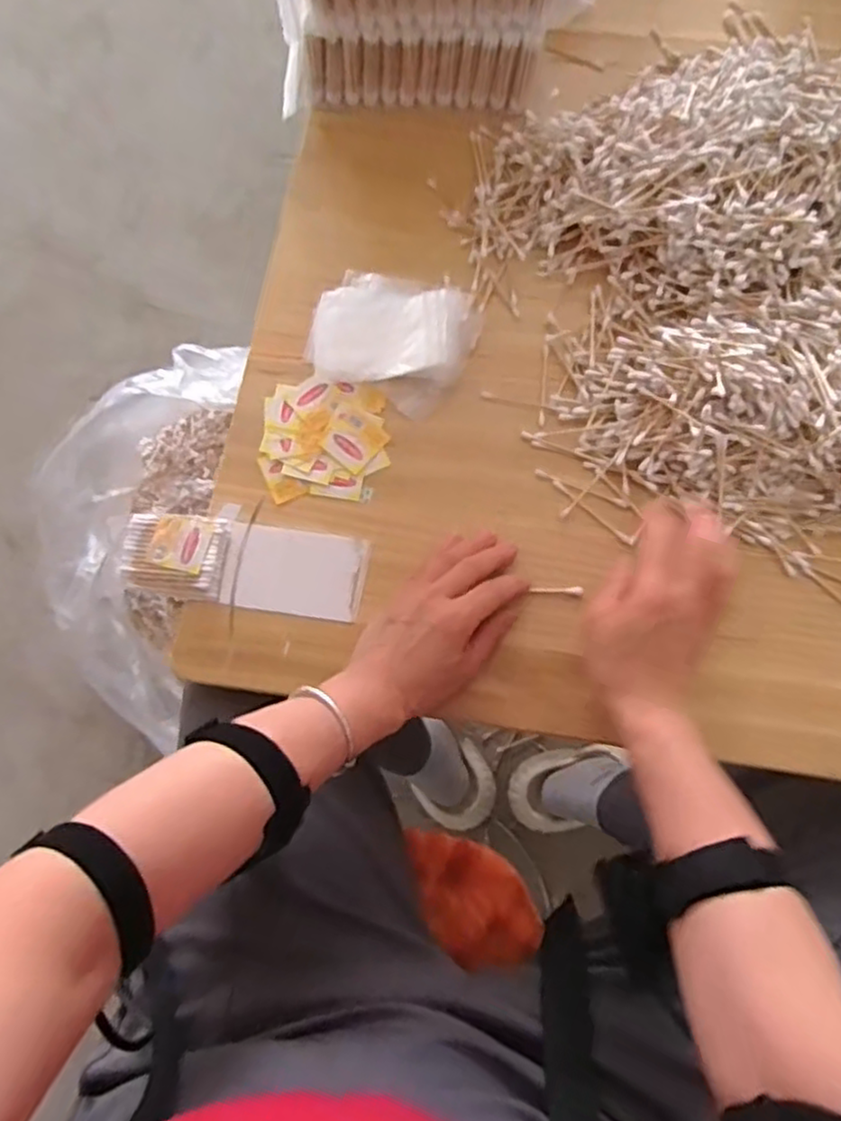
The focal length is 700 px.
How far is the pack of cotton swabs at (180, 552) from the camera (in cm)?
49.4
